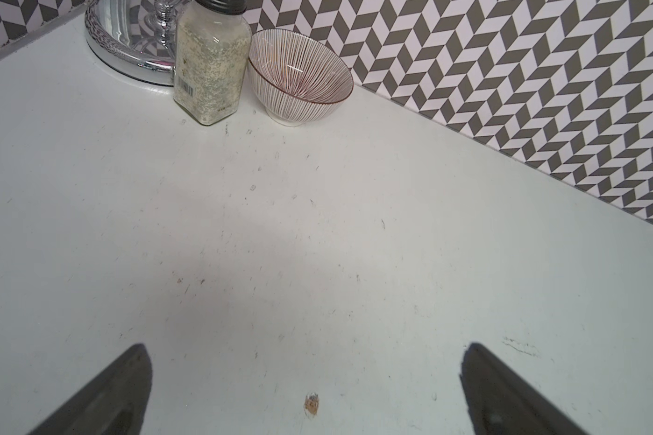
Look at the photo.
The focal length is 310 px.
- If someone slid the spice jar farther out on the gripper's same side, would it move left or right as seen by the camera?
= left
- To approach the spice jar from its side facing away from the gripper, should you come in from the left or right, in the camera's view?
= left
